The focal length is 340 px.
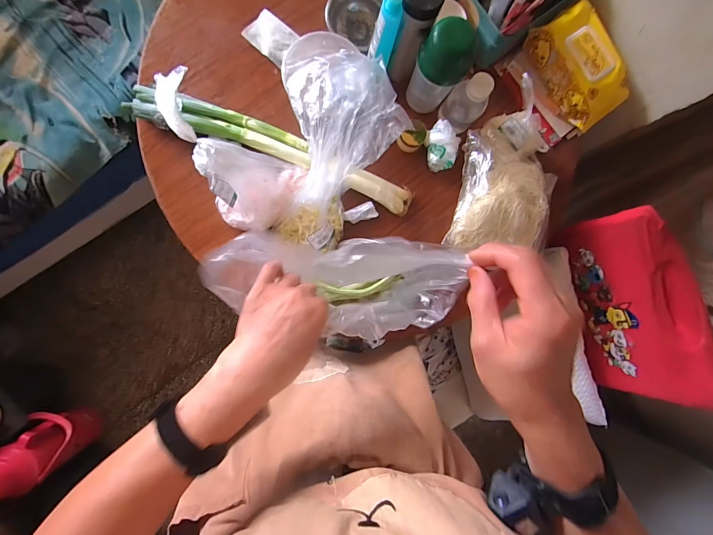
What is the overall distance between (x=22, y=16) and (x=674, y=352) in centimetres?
169.5

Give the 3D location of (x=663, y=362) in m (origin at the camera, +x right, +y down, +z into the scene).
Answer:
(0.640, 0.198, 0.702)

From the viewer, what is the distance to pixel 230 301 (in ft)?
1.08

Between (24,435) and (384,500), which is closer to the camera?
(384,500)

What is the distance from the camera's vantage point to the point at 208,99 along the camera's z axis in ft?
2.06

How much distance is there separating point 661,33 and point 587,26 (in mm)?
120

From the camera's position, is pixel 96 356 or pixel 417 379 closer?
pixel 417 379

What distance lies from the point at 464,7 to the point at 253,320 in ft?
2.23

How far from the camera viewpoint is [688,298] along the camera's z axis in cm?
65.6

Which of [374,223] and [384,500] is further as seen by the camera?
[374,223]

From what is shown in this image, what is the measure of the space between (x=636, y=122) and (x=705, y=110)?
177 millimetres

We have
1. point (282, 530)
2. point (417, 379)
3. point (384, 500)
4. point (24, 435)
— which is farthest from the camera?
point (24, 435)

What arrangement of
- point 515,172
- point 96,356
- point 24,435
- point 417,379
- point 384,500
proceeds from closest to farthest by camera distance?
point 384,500
point 417,379
point 515,172
point 24,435
point 96,356

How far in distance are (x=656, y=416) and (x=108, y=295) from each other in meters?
2.13

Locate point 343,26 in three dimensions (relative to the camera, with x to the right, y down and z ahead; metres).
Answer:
(-0.026, -0.475, 0.663)

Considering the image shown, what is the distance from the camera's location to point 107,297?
1.26 meters

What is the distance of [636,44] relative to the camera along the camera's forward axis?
0.63 m

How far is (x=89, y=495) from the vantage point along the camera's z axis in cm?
27.3

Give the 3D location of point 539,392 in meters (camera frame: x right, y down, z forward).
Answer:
(0.128, 0.087, 0.235)

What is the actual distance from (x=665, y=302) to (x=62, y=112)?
1.47 meters

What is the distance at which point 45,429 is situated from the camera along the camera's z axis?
1.05 metres

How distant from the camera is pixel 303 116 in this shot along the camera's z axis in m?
0.51

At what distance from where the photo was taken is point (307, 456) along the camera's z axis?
37.7 cm
